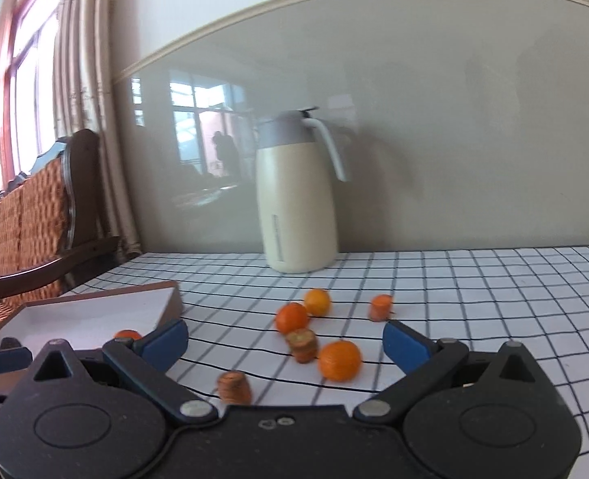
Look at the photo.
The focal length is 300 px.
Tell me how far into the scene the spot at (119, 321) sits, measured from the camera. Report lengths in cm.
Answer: 39.8 cm
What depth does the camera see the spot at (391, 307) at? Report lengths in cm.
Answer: 33.5 cm
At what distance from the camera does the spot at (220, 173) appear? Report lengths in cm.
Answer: 68.5 cm
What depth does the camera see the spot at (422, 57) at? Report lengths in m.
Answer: 0.463 m
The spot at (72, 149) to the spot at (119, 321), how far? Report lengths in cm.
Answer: 57.8 cm
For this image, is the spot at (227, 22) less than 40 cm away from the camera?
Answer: nope
